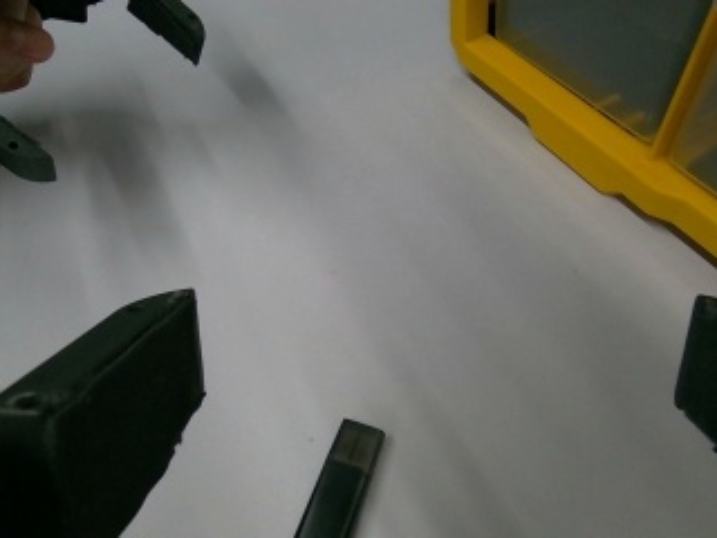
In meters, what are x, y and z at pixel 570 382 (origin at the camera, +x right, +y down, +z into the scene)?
(0.078, 0.041, 0.173)

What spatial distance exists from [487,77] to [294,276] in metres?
0.146

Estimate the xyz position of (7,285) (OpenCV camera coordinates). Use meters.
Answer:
(-0.172, 0.008, 0.249)

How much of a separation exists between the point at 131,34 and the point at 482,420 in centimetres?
37.2

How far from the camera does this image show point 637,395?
0.166 m

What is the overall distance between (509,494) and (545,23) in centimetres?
20.4

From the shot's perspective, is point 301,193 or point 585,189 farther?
point 301,193

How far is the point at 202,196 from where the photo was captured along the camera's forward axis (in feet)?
0.858

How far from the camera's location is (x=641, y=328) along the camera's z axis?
0.179 meters

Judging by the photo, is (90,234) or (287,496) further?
(90,234)

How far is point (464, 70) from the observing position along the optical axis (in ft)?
0.924

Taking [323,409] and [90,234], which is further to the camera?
[90,234]

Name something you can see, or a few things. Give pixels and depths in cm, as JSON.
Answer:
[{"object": "bar", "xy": [341, 480], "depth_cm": 16.1}]

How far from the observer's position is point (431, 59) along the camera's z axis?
0.292m

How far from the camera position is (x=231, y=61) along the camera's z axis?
1.078 feet

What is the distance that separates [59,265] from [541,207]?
23.7 centimetres

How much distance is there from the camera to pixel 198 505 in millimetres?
174

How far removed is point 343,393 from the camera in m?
0.187
